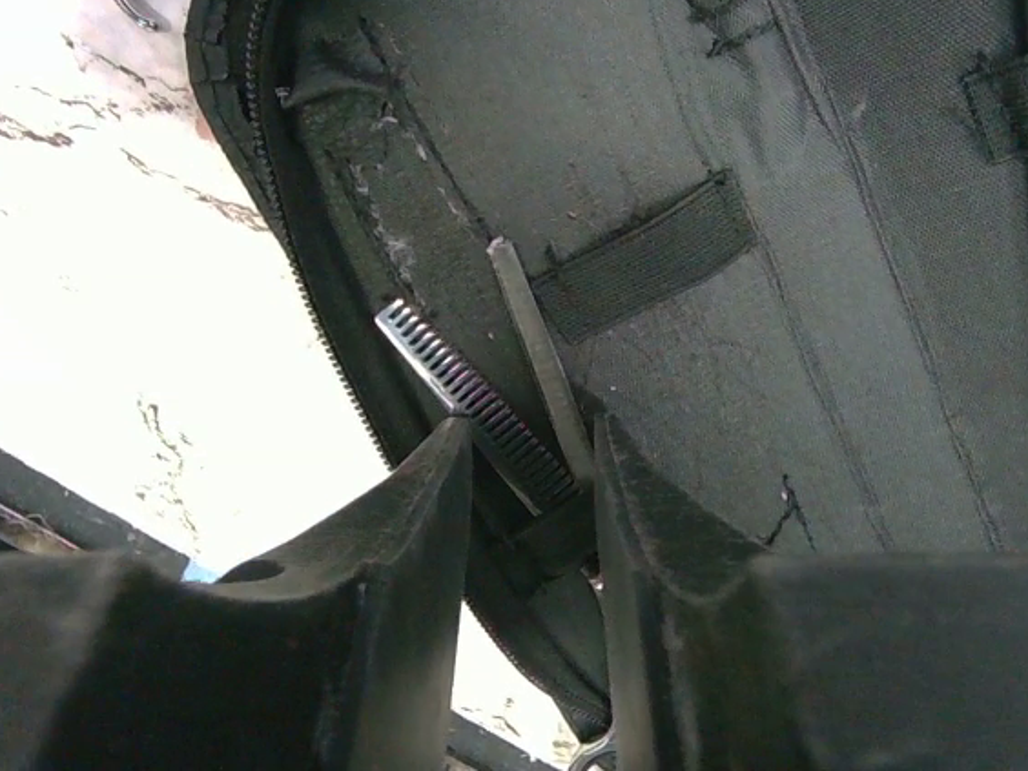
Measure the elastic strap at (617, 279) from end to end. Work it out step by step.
Real size ≈ 4.5 cm
Opposite edges: (547, 321), (744, 206)
Apparent size = √((744 − 547)² + (321 − 206)²) = 228 px
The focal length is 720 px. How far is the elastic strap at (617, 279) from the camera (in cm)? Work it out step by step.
Depth = focal length × real size / apparent size = 720 × 4.5 / 228 = 14.2 cm
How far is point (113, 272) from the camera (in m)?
0.15
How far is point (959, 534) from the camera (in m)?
0.16
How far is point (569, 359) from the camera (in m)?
0.15
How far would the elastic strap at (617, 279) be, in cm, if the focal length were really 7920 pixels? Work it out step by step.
Depth = focal length × real size / apparent size = 7920 × 4.5 / 228 = 156.3 cm
